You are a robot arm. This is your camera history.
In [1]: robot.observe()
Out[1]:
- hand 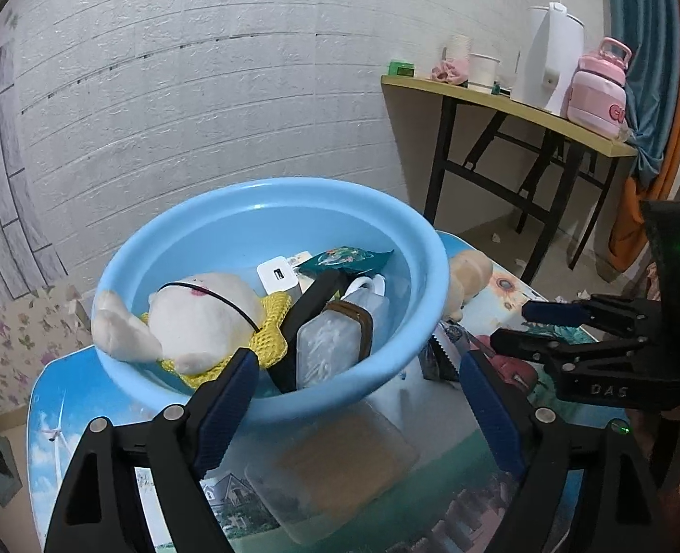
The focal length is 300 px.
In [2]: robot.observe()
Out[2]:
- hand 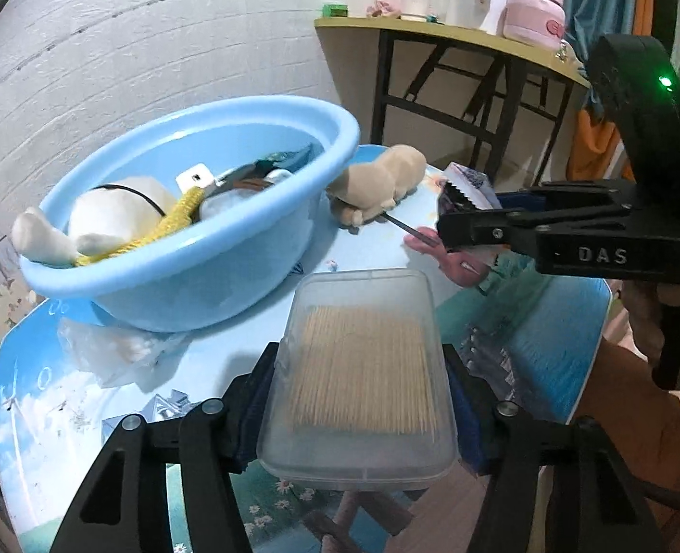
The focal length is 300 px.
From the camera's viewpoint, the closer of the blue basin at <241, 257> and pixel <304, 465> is pixel <304, 465>.
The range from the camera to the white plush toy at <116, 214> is 117 mm.
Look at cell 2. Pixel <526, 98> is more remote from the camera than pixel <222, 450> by 970 mm.
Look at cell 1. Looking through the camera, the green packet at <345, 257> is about 250 mm away.
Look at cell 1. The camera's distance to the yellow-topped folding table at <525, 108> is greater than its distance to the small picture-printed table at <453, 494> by 231 mm.
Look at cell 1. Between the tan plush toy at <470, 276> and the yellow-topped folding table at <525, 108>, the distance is 370 mm.
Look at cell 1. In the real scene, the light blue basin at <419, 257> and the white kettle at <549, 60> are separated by 417 mm, point to point.
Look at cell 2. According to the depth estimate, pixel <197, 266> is 116 mm from the camera.
